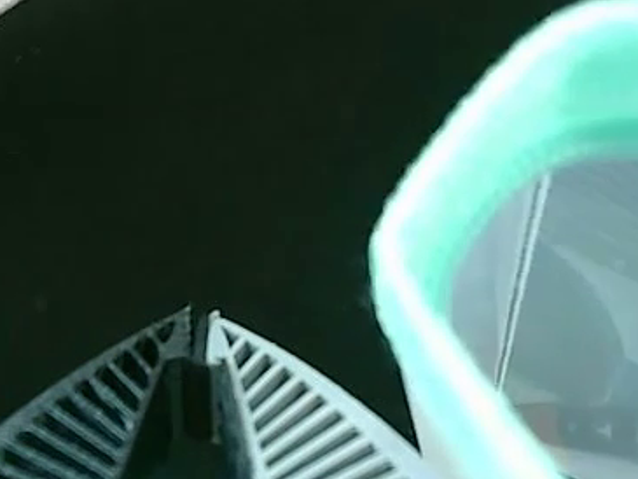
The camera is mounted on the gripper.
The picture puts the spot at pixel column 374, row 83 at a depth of 0.32 m.
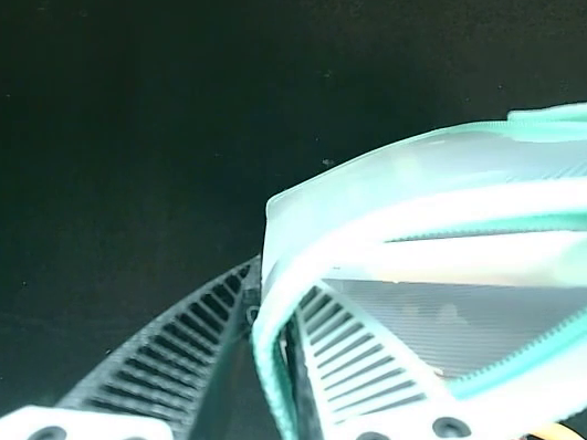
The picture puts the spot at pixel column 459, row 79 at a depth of 0.24 m.
